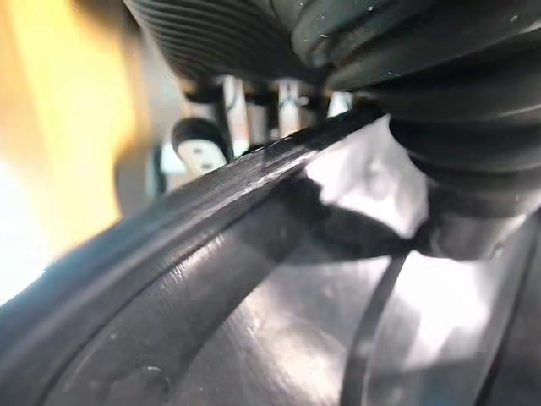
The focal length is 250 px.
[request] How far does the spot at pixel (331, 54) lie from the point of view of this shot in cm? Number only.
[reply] 6.1
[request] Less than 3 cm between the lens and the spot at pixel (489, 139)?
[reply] No.
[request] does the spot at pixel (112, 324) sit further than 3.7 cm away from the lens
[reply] Yes.
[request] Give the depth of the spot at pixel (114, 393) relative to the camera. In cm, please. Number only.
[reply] 6.3
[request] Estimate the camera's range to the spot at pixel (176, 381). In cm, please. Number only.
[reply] 7.0
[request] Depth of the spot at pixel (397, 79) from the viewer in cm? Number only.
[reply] 6.0
